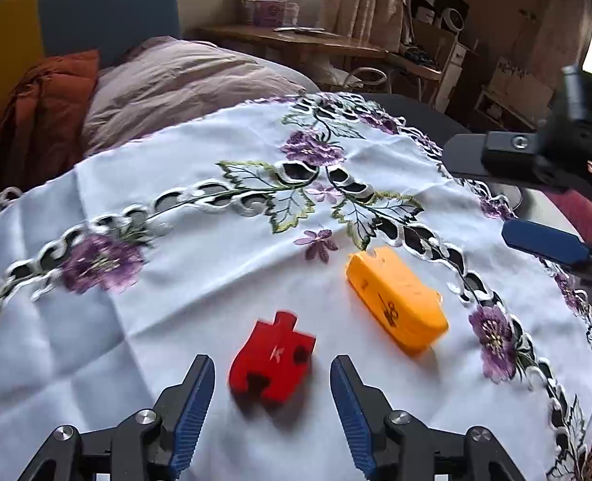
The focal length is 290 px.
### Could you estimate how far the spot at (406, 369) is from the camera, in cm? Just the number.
14.6

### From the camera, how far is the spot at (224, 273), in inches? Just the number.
6.6

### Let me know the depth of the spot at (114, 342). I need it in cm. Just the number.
12.6

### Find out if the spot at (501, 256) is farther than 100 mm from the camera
Yes.

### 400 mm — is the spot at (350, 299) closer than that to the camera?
Yes.

